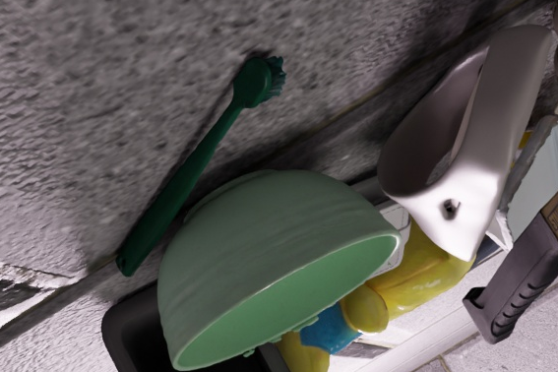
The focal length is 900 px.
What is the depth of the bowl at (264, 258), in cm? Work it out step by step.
Edge pixels: (167, 346), (398, 230)
Real span ≈ 15.2 cm
Span in the image = √((398 - 167)² + (346 - 230)²) = 258 px
Distance = focal length · real span / span in the image = 900 · 15.2 / 258 = 53.0 cm
